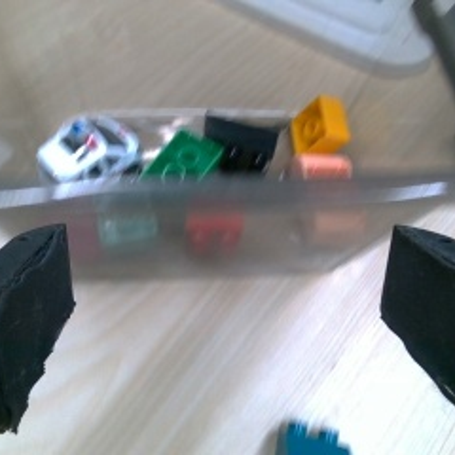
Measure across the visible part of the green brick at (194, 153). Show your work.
True size ≈ 3.9 cm
Endpoints: (160, 153), (222, 153)
Apparent size = 222 − 160 = 62 px
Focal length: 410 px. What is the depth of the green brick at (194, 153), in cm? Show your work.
Depth = focal length × true size / apparent size = 410 × 3.9 / 62 = 25.8 cm
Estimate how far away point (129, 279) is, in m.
0.25
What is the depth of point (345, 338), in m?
0.24
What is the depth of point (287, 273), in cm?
25.4
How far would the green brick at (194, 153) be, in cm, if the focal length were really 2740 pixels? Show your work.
Depth = focal length × true size / apparent size = 2740 × 3.9 / 62 = 172.4 cm
